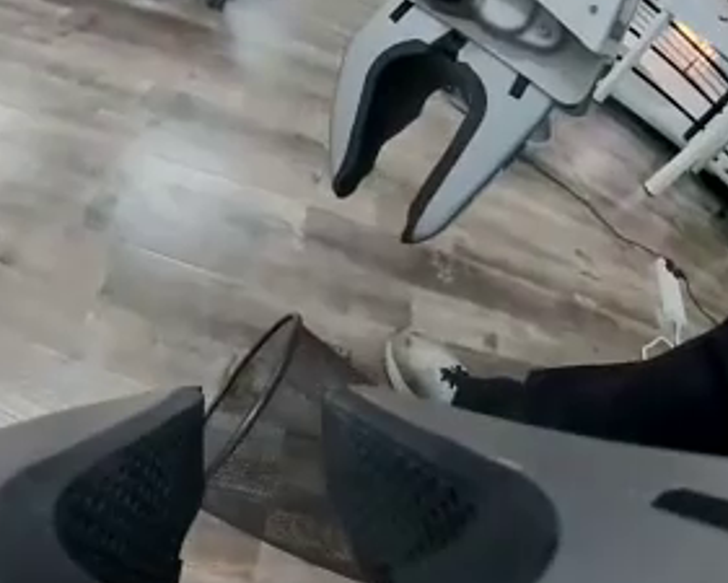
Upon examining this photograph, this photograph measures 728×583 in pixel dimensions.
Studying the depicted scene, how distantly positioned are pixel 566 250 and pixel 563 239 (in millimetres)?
32

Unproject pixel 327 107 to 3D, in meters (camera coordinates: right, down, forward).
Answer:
(-0.073, -0.439, 0.868)

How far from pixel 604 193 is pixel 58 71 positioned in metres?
1.684

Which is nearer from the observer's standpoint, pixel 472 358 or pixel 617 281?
pixel 472 358

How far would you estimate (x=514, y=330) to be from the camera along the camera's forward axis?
0.821m

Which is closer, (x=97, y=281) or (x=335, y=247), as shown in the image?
(x=97, y=281)

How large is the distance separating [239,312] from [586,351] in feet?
2.553

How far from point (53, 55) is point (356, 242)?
0.780 m

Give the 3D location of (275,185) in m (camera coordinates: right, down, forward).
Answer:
(-0.161, -0.197, 0.696)

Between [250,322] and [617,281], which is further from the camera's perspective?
[617,281]

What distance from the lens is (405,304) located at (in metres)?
0.722

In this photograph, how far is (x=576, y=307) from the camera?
953 millimetres

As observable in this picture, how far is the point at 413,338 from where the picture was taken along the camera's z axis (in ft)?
2.131

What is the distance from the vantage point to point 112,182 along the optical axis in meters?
0.538

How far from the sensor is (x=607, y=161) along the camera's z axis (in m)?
1.489

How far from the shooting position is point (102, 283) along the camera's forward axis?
47.7 centimetres

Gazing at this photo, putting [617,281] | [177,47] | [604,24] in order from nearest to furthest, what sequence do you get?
[604,24] → [177,47] → [617,281]

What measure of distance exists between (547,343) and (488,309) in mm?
167

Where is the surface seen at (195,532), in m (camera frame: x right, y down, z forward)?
(-0.185, 0.305, 0.430)

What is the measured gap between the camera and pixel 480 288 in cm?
82.5

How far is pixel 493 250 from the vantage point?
897 millimetres

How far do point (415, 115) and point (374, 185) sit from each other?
1.966ft

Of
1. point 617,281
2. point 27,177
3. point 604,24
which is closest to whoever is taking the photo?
point 604,24
